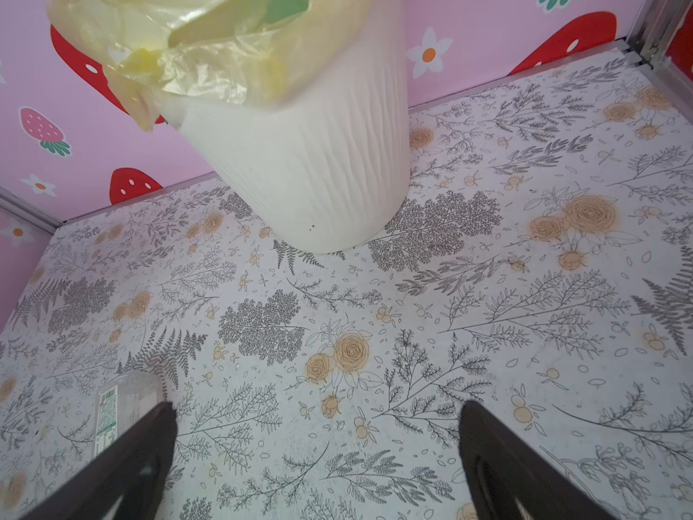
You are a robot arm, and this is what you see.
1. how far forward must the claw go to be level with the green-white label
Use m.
0.161
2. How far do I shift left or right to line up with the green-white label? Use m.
left 0.234
